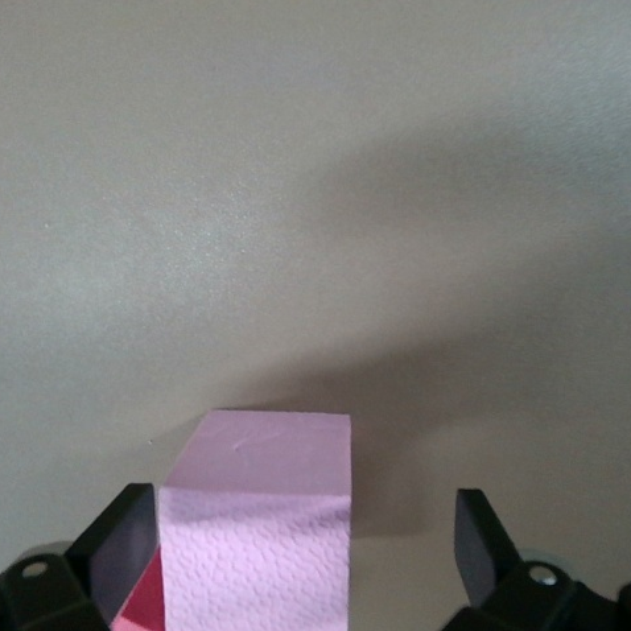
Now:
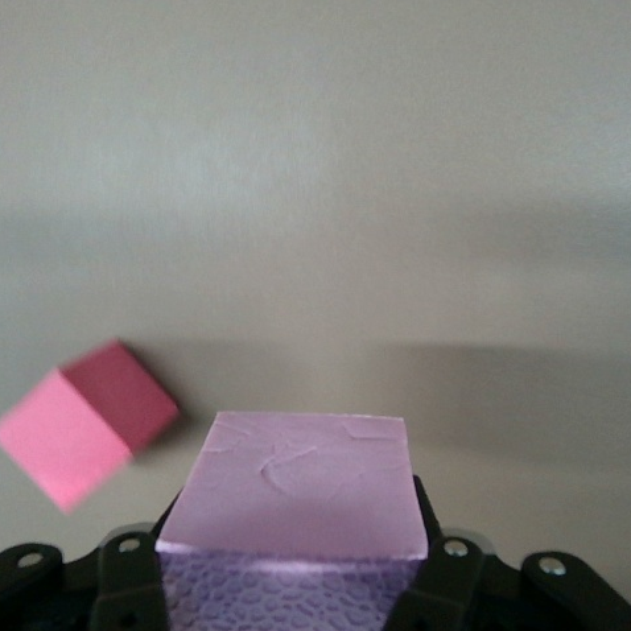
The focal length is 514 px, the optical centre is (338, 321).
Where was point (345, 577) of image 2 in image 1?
moved
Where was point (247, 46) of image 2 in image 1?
[236, 79]
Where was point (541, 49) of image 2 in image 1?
out of view
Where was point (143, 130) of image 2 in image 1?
[131, 239]
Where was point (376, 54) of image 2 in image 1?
[417, 26]
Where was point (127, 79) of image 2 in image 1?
[87, 181]
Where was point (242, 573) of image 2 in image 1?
moved
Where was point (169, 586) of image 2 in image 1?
on the gripper
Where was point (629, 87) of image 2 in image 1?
out of view
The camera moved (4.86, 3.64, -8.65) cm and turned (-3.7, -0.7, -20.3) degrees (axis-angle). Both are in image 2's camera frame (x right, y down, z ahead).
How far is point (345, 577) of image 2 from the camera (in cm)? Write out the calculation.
Match in image 1: it moved, so can't triangulate
Depth ≈ 10.9 cm
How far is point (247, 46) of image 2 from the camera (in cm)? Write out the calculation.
Match in image 1: (236, 79)
Lens distortion: small
Corrected for the turn = (236, 79) rotated by (3.7, 0.7, 20.3) degrees = (338, 18)
Parallax in x = 338 - 247 = 91 px
Pixels from centre = 338 - 338 = 0 px
Depth = (focal length * move right - pixels from centre * move ahead) / parallax = (514 * 4.86 - 0 * (-8.65)) / 91 = (2498.04 - 0) / 91 = 2498.04 / 91 = 27.5 cm
